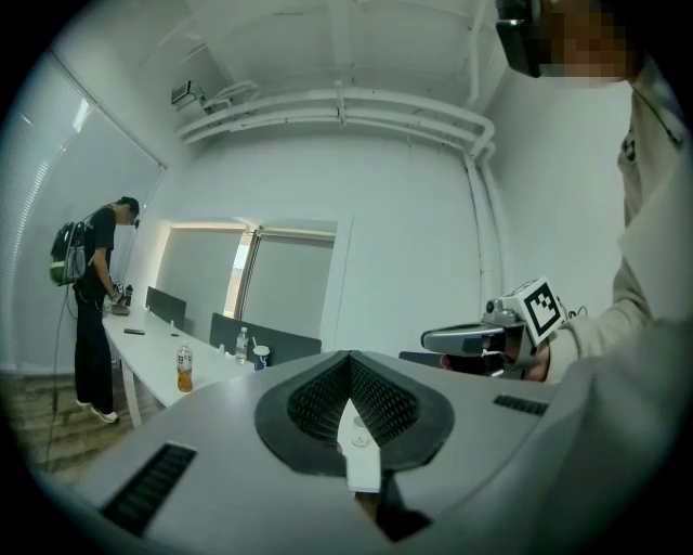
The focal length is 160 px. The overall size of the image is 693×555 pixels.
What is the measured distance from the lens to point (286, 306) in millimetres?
1192

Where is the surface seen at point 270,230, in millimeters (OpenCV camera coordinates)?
(-673, -378, 1297)

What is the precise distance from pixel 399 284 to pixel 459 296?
0.46 metres

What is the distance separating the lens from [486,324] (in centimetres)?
19.0

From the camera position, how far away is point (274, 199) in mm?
1186

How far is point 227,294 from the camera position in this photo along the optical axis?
45.76 inches

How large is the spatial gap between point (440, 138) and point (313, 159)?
48.26 inches

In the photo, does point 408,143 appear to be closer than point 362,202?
No

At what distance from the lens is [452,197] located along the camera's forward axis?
117.2 centimetres

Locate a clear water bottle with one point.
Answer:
(240, 345)

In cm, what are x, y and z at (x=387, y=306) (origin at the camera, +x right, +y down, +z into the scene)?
(24.0, 19.9, 100.0)

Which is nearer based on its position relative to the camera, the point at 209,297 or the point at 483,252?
the point at 483,252

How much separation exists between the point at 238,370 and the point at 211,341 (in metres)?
0.36

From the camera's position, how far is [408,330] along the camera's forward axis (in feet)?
3.17

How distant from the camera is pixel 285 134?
139.4 cm

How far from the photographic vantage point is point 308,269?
124.7cm

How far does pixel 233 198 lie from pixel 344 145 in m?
1.14
